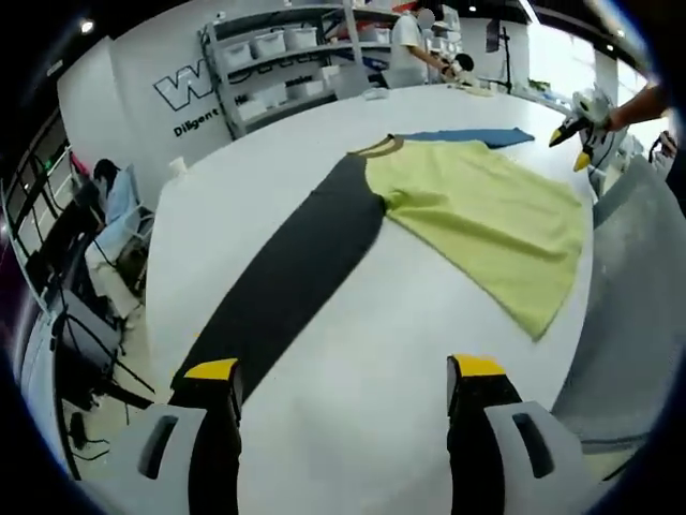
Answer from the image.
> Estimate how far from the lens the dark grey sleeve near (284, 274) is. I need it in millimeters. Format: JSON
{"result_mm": 241}
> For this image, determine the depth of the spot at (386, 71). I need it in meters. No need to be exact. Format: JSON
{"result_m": 1.19}
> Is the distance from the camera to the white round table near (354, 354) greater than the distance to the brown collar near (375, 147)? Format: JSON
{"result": false}
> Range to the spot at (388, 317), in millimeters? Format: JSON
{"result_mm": 188}
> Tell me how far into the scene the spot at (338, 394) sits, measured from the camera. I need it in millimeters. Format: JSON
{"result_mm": 150}
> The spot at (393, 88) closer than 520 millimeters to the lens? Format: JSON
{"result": false}
